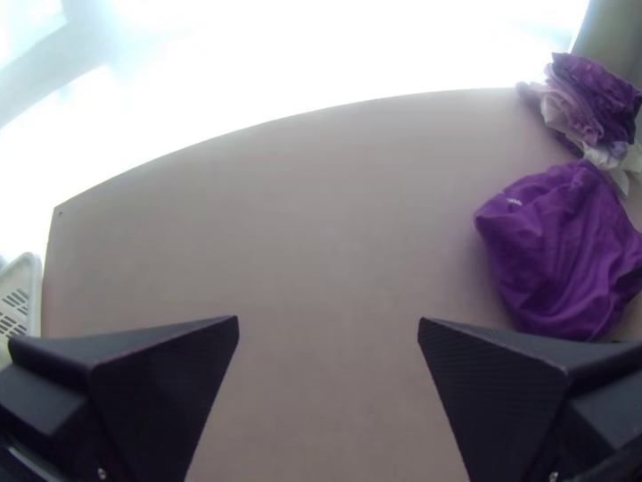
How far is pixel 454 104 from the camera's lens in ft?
1.679

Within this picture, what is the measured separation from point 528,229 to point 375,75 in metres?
0.470

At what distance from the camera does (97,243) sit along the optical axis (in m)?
0.338

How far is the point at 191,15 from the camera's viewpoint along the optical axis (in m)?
0.371

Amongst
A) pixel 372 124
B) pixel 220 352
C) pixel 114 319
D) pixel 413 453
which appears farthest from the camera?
pixel 372 124

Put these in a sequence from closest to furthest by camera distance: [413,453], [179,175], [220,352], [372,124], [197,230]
[220,352] → [413,453] → [197,230] → [179,175] → [372,124]

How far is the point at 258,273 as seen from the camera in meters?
0.319

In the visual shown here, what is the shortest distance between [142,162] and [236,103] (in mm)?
218

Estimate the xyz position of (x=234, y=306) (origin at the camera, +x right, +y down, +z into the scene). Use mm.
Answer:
(-88, 66, 298)

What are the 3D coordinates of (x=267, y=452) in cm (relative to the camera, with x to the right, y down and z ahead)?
(-4.8, 18.3, 22.0)

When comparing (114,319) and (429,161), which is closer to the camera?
(114,319)

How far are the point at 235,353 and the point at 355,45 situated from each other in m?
0.577

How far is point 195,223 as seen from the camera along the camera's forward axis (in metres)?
0.354

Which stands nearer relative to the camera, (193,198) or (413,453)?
(413,453)

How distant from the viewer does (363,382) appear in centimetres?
25.7

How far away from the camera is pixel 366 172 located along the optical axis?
1.311 feet

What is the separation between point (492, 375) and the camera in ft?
0.203

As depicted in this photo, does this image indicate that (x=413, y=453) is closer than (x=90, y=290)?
Yes

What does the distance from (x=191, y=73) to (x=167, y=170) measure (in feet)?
0.652

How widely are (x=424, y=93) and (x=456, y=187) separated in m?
0.257

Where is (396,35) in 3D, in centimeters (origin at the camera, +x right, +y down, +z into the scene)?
(15.5, -43.3, 52.8)

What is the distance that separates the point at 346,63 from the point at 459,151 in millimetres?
300

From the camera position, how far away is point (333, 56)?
0.531 m
